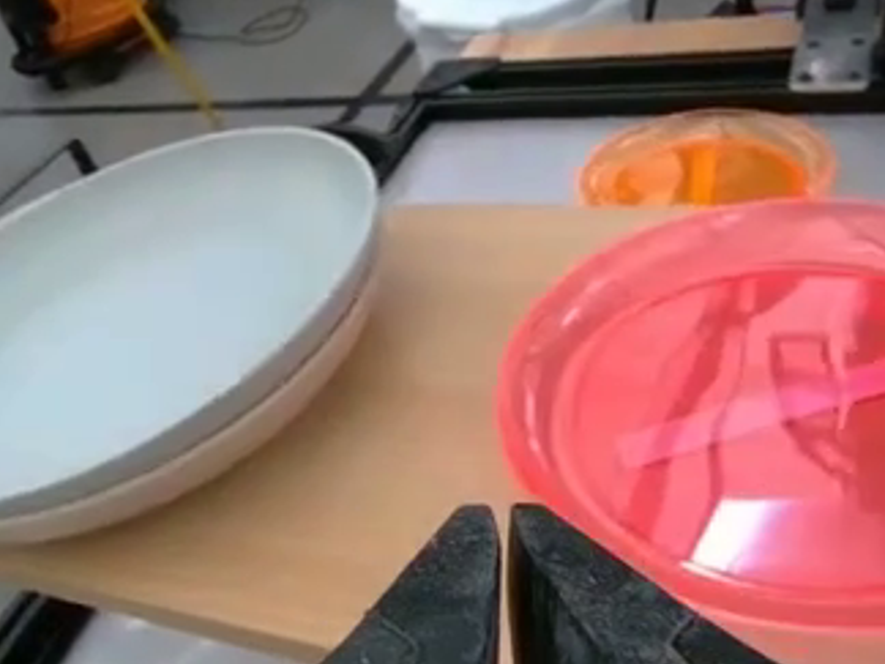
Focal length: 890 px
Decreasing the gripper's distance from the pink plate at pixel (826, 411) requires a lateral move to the right.
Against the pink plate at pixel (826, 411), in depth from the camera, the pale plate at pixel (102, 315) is farther.
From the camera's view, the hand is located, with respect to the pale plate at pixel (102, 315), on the right.
